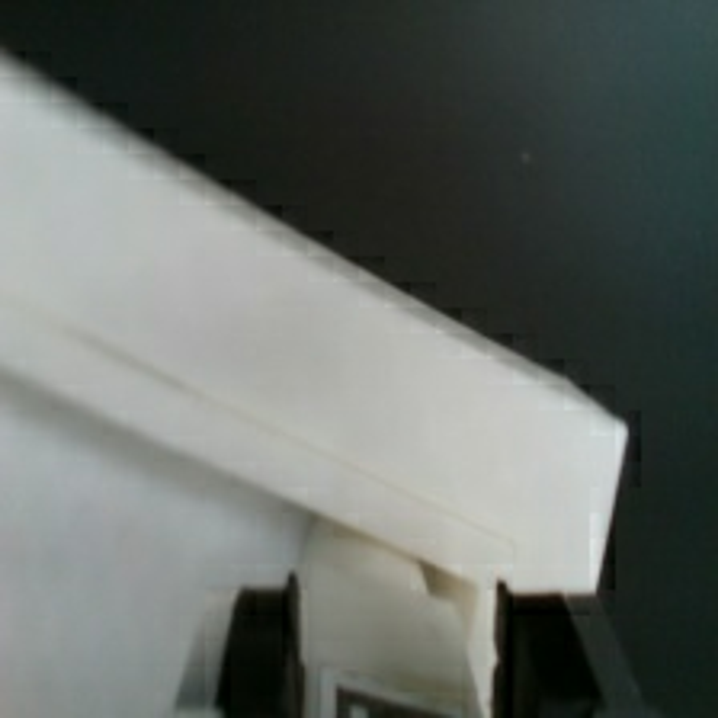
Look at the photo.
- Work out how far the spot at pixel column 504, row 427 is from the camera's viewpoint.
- 11.0cm.
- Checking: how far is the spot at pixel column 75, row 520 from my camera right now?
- 12.4cm.
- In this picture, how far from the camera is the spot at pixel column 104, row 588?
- 12.7cm.
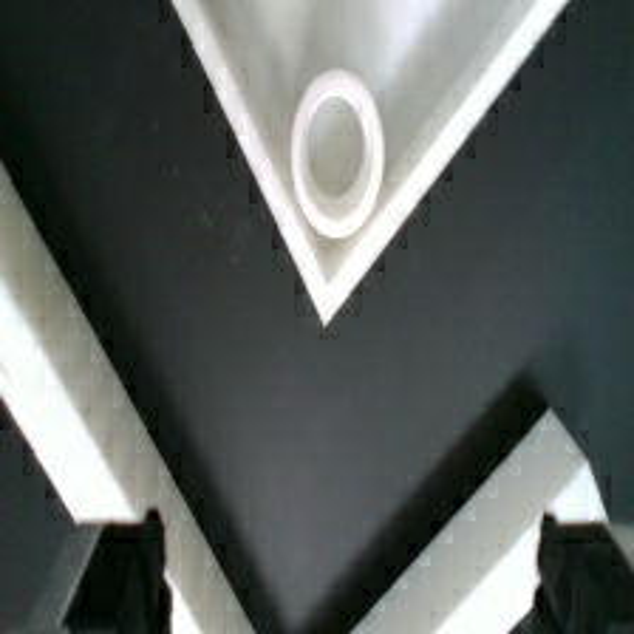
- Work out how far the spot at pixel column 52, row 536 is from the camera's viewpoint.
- 20.7cm.
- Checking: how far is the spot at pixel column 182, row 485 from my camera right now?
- 20.4cm.
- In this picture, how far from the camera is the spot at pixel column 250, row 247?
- 18.7cm.
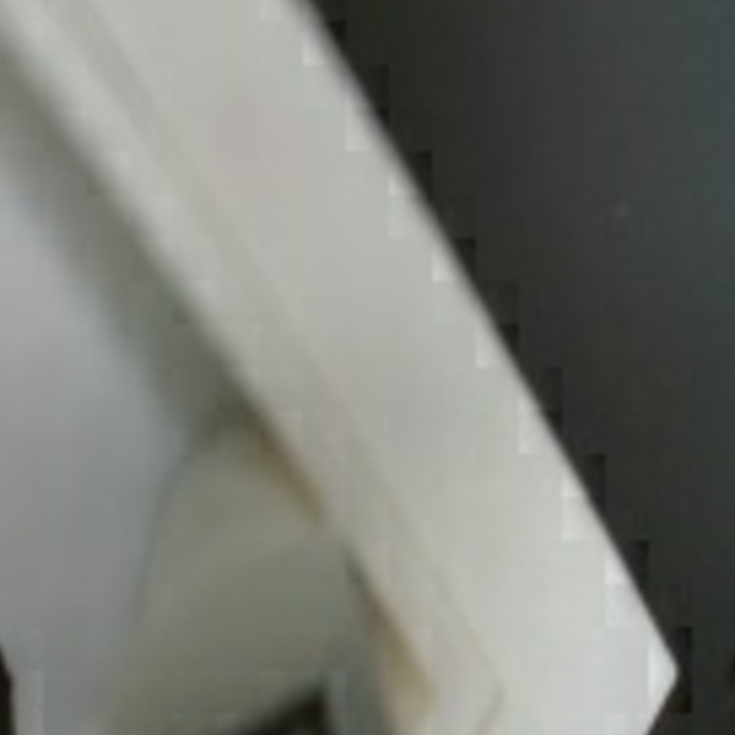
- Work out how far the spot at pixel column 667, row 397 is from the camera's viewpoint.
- 15.9cm.
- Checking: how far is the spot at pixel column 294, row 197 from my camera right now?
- 11.1cm.
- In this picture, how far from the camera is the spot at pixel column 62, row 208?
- 13.0cm.
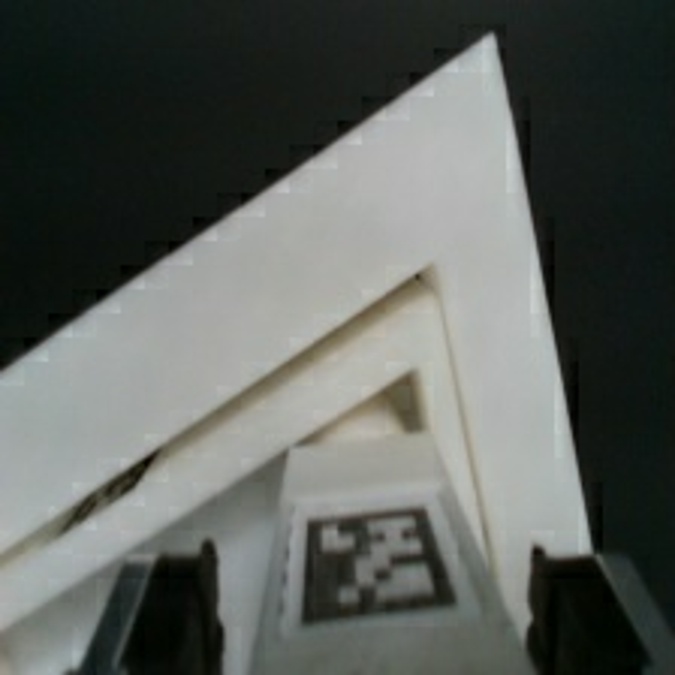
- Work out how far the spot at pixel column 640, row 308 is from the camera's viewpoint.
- 12.5cm.
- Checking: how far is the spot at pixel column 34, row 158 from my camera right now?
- 12.0cm.
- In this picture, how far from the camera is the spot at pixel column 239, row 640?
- 12.9cm.
